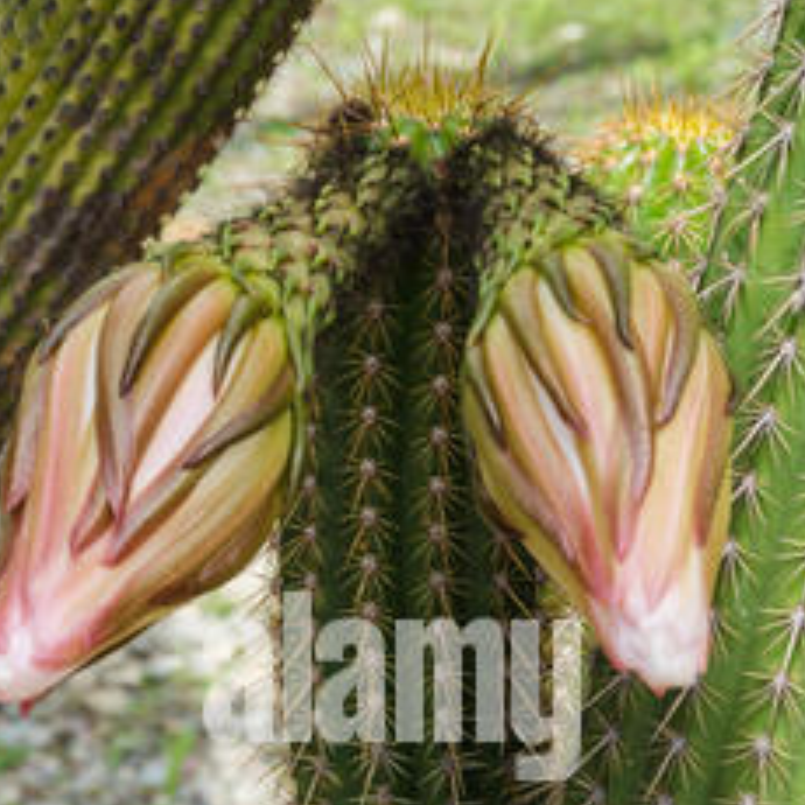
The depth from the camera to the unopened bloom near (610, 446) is 0.553 m.
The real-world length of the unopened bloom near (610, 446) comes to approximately 0.080 m.
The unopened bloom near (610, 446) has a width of 0.044 m.
